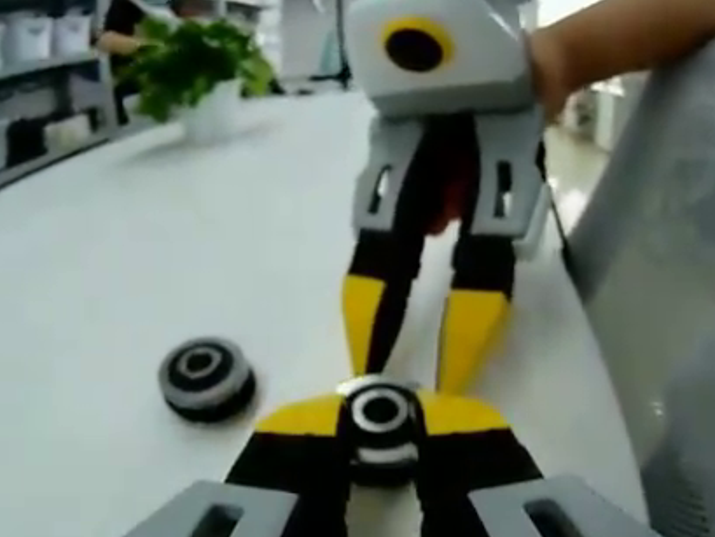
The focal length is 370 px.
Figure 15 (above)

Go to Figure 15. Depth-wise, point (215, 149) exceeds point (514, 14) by 526mm.
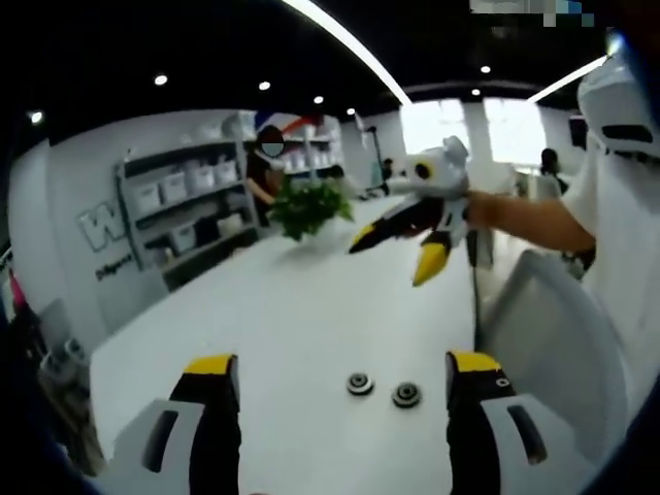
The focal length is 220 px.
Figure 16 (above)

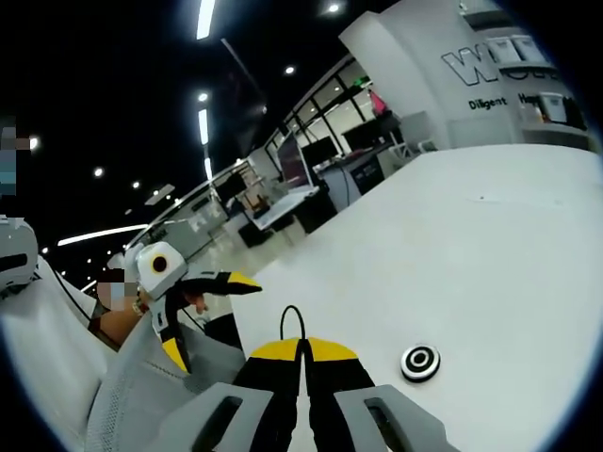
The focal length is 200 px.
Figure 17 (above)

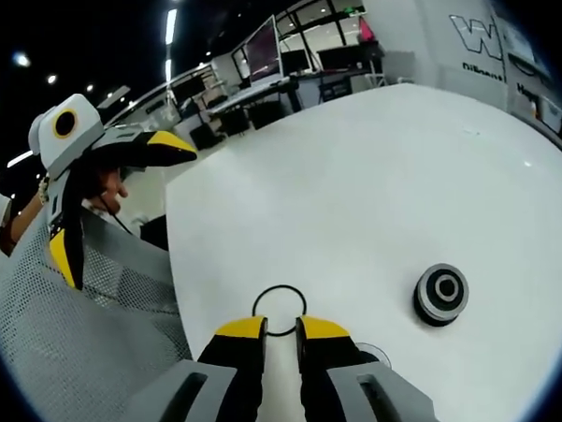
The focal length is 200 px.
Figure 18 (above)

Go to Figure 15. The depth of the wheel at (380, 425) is 120mm.
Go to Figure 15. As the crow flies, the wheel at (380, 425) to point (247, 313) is 119mm.
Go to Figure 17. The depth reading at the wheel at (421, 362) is 144mm.
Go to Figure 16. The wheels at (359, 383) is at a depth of 300mm.
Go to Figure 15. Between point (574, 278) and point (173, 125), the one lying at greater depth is point (173, 125).
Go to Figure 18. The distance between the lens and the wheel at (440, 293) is 86mm.
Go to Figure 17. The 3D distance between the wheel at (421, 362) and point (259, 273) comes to 525mm.
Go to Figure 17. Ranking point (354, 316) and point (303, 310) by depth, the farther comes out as point (303, 310).
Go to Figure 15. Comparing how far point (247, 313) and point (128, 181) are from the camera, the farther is point (128, 181).
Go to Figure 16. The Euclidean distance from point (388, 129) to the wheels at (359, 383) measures 5601mm.
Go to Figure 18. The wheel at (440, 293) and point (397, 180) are 154mm apart.
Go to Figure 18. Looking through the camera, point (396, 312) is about 107mm away.
